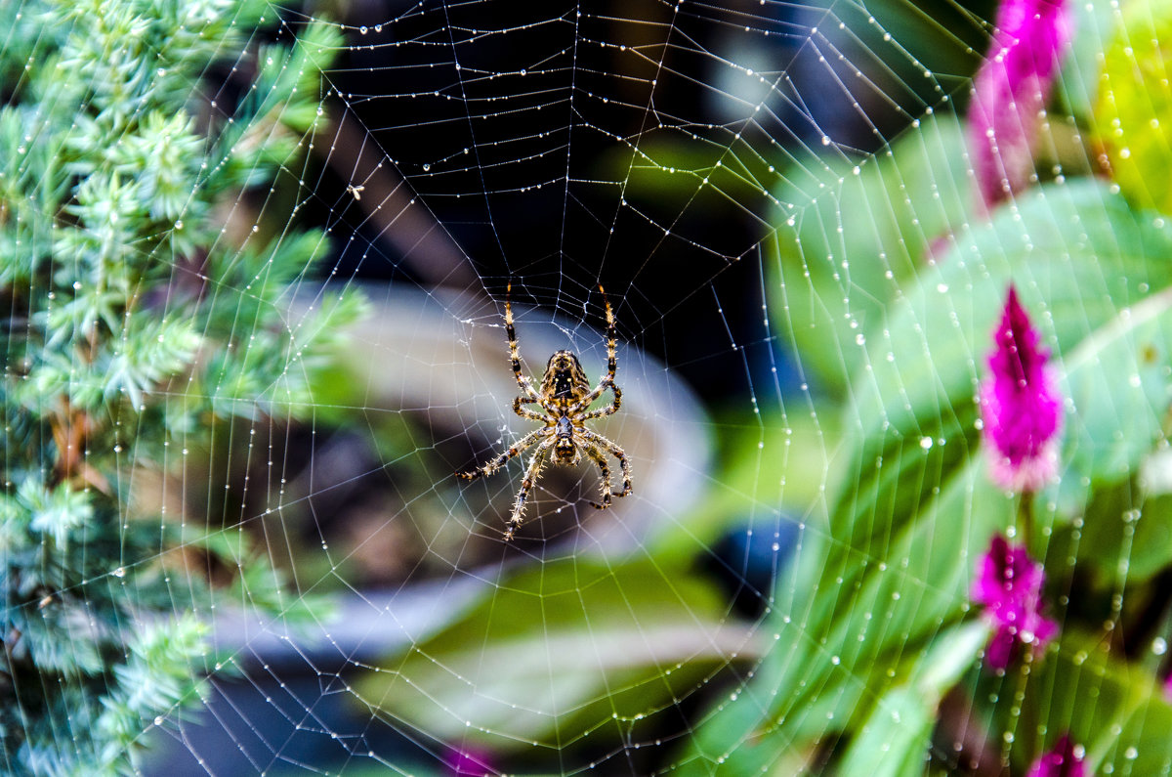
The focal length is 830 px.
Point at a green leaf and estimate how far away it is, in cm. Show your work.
Position in the image: (562, 655)
Endpoints: (361, 697), (748, 626)
Size in pixels = √((748 - 361)² + (697 - 626)²) = 393 px
Actual size ≈ 9.6 cm
Depth = focal length · actual size / size in pixels = 830 · 9.6 / 393 = 20.3 cm
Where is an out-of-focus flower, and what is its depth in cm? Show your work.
Position in the image: (1020, 405)
Endpoints: (1010, 285), (1025, 490)
Size in pixels = √((1025 - 1010)² + (490 - 285)²) = 206 px
Actual size ≈ 3.3 cm
Depth = focal length · actual size / size in pixels = 830 · 3.3 / 206 = 13.3 cm
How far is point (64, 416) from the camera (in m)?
0.144
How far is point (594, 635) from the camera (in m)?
0.207
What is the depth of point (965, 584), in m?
0.144
